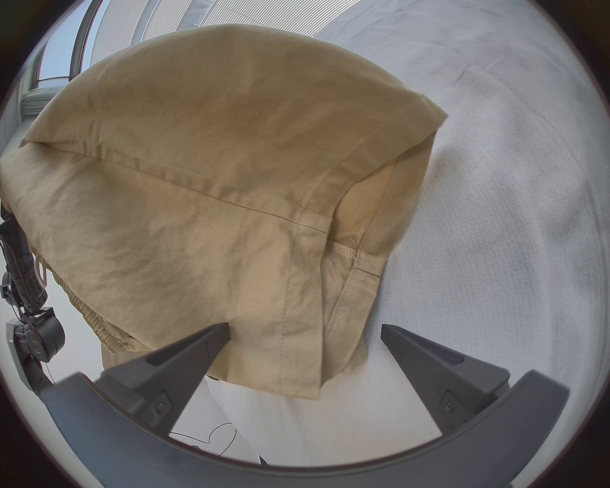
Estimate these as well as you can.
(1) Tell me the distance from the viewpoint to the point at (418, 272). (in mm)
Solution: about 86mm
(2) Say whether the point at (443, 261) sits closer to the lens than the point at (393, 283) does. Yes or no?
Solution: yes
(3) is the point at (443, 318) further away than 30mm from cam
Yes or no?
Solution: yes
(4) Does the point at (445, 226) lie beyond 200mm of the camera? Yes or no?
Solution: no
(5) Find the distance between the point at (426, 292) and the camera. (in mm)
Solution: about 80mm
